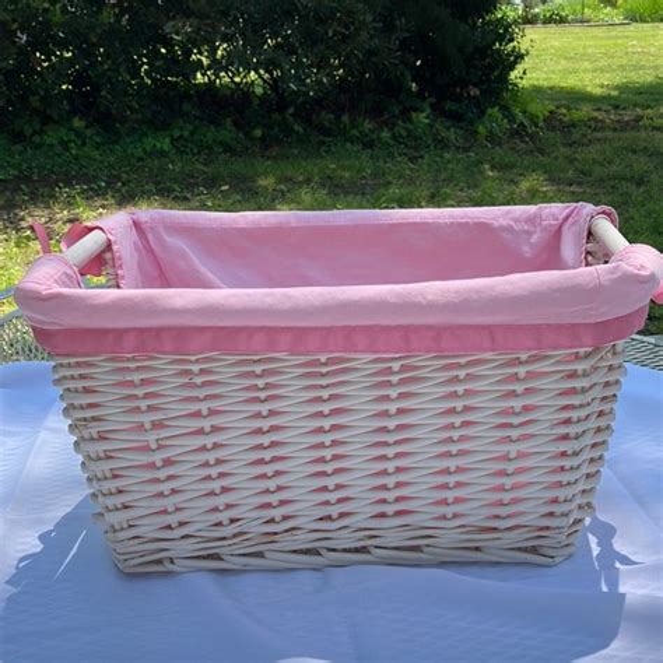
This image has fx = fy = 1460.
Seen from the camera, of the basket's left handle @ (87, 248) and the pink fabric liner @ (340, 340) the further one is the basket's left handle.
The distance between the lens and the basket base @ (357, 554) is 110 cm.
